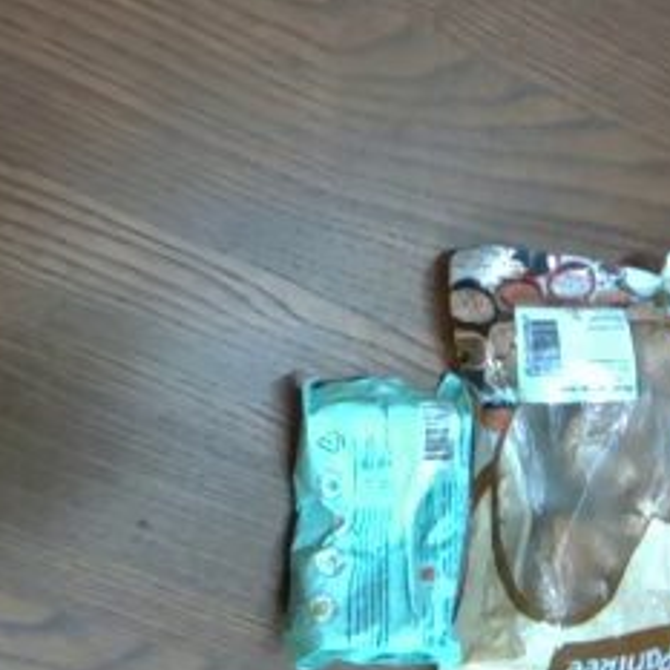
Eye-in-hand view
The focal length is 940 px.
the pale green packet near (386, 429) est. width (cm):
6.9
viewer distance to the pale green packet near (386, 429) (cm):
38.1
